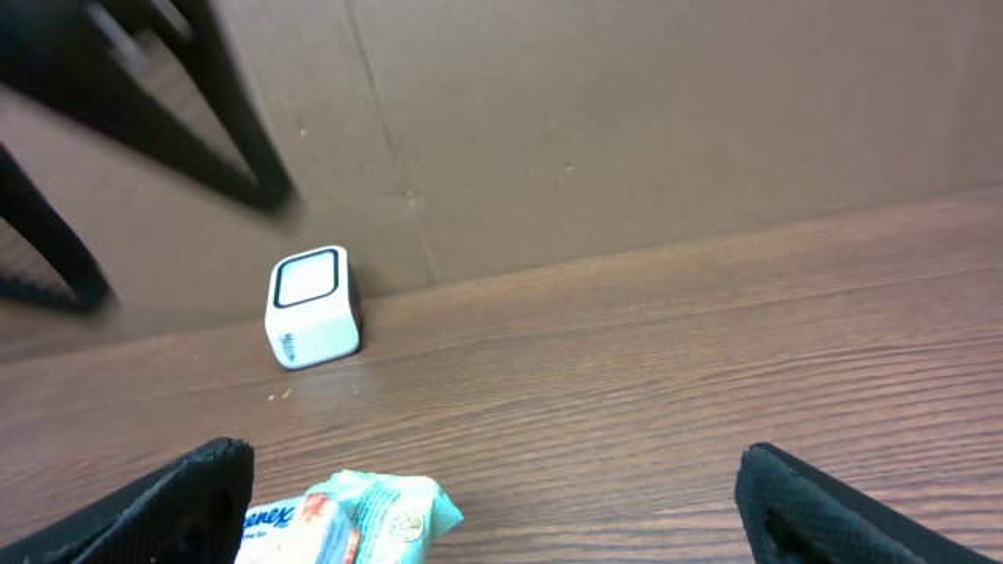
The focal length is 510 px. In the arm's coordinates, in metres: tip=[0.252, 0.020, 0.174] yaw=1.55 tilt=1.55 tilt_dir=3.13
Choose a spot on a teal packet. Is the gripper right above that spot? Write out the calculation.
Teal packet: at (401, 511)
Spot straight below the gripper: below the image
Gap right in the image ≈ -0.053 m
Gap up in the image ≈ 0.059 m
Image right, in the arm's axes = (cos(yaw), sin(yaw)) = (cos(1.55), sin(1.55)) = (0.021, 1.000)
Image up, in the arm's axes = (-sin(yaw), cos(yaw)) = (-1.000, 0.021)
Move = gap right * image right + gap up * image up = -0.053 * (0.021, 1.000) + 0.059 * (-1.000, 0.021) = (-0.060, -0.052) m
Target = tip + move = (0.252, 0.020) + (-0.060, -0.052) = (0.192, -0.032) m
Length of the move = sqrt((-0.060)^2 + (-0.052)^2) = 0.079 m
Lined up (within 0.02 m)? 0.079 >= 0.02, so no
